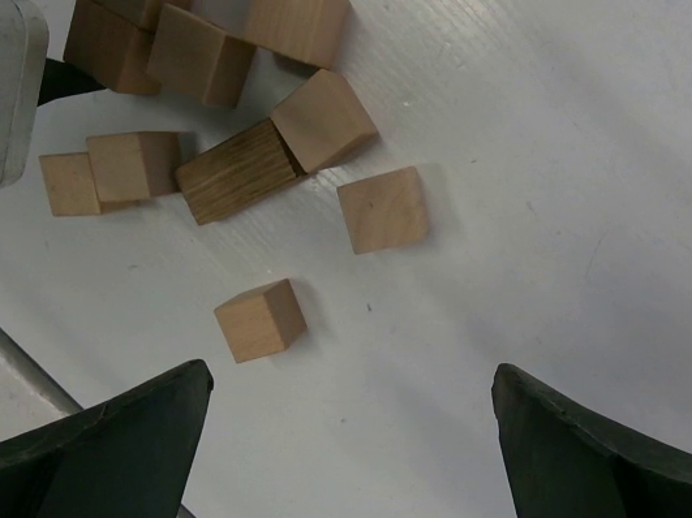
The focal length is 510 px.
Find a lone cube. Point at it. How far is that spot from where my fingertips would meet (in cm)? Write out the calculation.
Where the fingertips would meet: pixel (349, 373), depth ≈ 14.9 cm
Lone cube: pixel (261, 319), depth ≈ 24.3 cm
Ahead = object depth - fingertip depth = 24.3 - 14.9 = 9.4 cm
Right of the fingertips ≈ -4.5 cm
Down from the fingertips ≈ -1.4 cm
Total distance = sqrt(ahead^2 + right^2 + down^2) = sqrt(9.4^2 + (-4.5)^2 + (-1.4)^2) = 10.5 cm
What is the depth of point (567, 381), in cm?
24.6
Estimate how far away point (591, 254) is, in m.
0.23
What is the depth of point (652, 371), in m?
0.23
